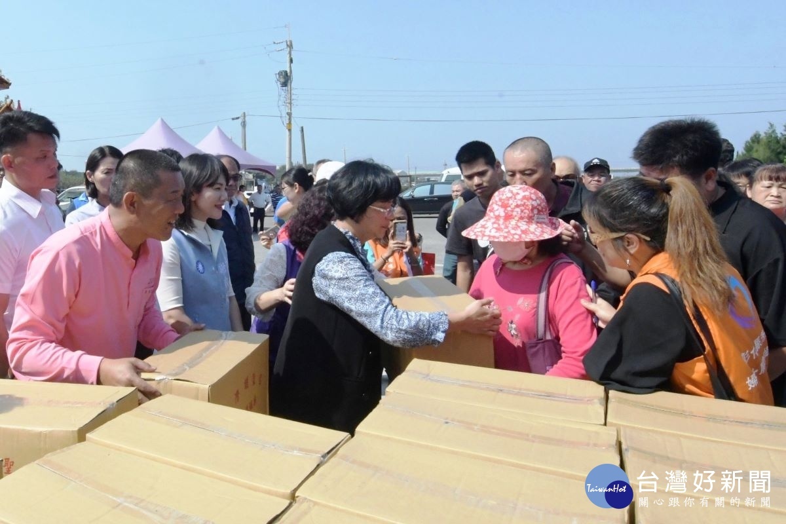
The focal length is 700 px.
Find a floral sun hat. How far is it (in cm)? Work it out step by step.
Position in the image: (515, 217)
Edge pixels: (461, 232), (564, 223)
Apparent span = √((564 - 461)² + (232 - 223)²) = 103 px
Actual span ≈ 31.7 cm
Depth = focal length · actual span / apparent span = 700 · 31.7 / 103 = 215.4 cm
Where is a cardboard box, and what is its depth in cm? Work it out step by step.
Position in the image: (221, 442)
Edge pixels: (87, 435), (327, 456)
Apparent span = √((327 - 87)² + (456 - 435)²) = 241 px
Actual span ≈ 49.0 cm
Depth = focal length · actual span / apparent span = 700 · 49.0 / 241 = 142.3 cm
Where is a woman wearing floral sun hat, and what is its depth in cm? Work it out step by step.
Position in the image: (533, 287)
Edge pixels: (504, 188), (557, 375)
Apparent span = √((557 - 504)² + (375 - 188)²) = 194 px
Actual span ≈ 59.4 cm
Depth = focal length · actual span / apparent span = 700 · 59.4 / 194 = 214.3 cm
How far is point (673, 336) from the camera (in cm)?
165.8
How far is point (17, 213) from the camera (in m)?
2.43
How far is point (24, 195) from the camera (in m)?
2.50
